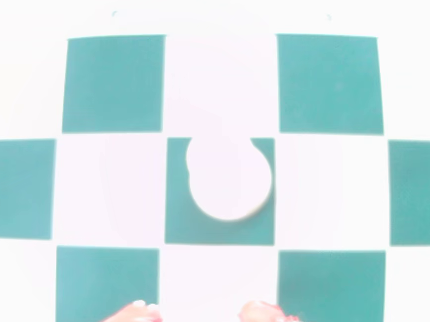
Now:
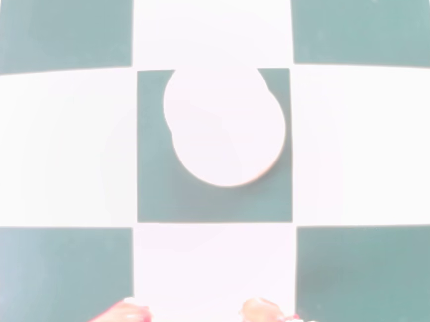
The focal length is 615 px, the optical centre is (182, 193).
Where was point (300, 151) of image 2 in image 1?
[283, 196]
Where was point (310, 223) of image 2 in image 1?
[289, 247]
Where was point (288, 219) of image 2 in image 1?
[272, 243]
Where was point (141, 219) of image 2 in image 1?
[166, 241]
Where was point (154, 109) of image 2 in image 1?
[178, 165]
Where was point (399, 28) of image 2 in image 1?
[357, 106]
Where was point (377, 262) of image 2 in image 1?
[337, 277]
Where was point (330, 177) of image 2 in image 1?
[302, 215]
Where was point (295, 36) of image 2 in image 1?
[280, 112]
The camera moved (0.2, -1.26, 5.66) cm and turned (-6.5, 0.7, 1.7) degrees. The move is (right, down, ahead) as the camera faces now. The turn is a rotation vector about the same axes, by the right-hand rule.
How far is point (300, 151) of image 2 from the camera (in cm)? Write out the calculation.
In image 1: (283, 196)
Lens distortion: small
With the camera's turn undone = (283, 196) rotated by (6.5, -0.7, -1.7) degrees = (275, 123)
Disparity in y = 123 - 151 = -28 px
Pixels from centre = 123 - 193 = -70 px
Depth = (focal length × move down - pixels from centre × move ahead) / disparity = (615 × (-1.26) - (-70) × 5.66) / (-28) = (-774.9 - (-396.2)) / (-28) = -378.7 / (-28) = 13.5 cm
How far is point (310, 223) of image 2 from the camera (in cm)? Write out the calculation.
In image 1: (289, 247)
Lens distortion: small
With the camera's turn undone = (289, 247) rotated by (6.5, -0.7, -1.7) degrees = (281, 174)
Disparity in y = 174 - 223 = -49 px
Pixels from centre = 174 - 193 = -19 px
Depth = (focal length × move down - pixels from centre × move ahead) / disparity = (615 × (-1.26) - (-19) × 5.66) / (-49) = (-774.9 - (-107.54)) / (-49) = -667.36 / (-49) = 13.6 cm
